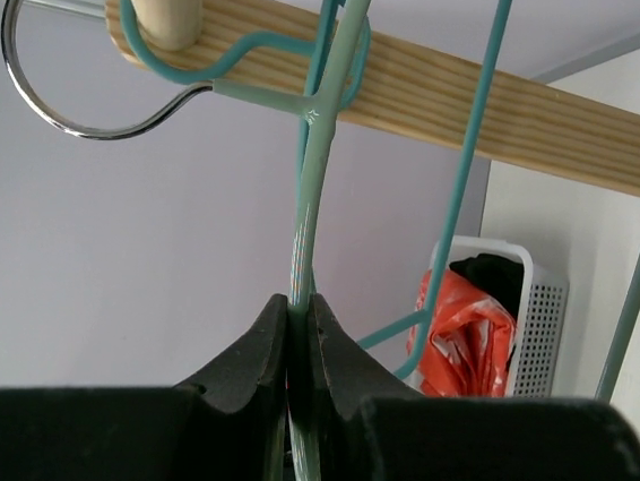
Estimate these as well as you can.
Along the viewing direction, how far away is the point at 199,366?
0.841 m.
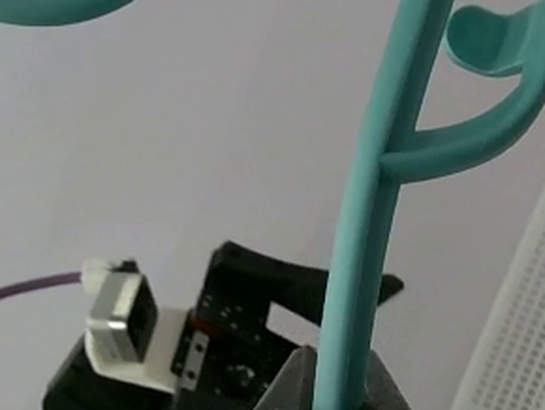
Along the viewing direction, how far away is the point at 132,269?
0.456 m.
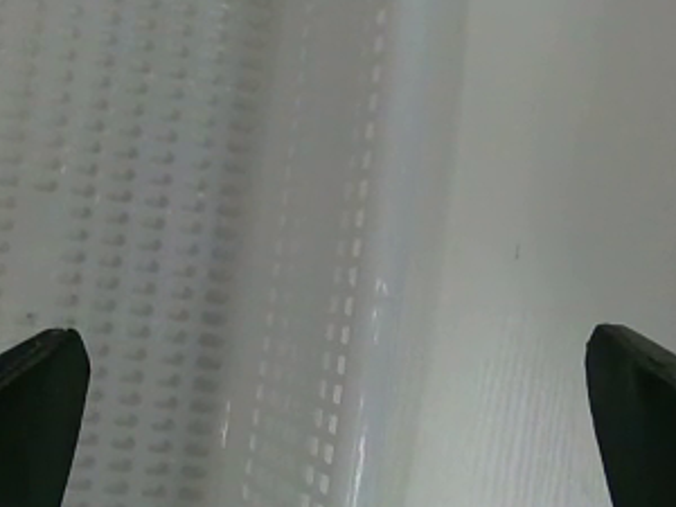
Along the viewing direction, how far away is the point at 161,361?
0.382 m.
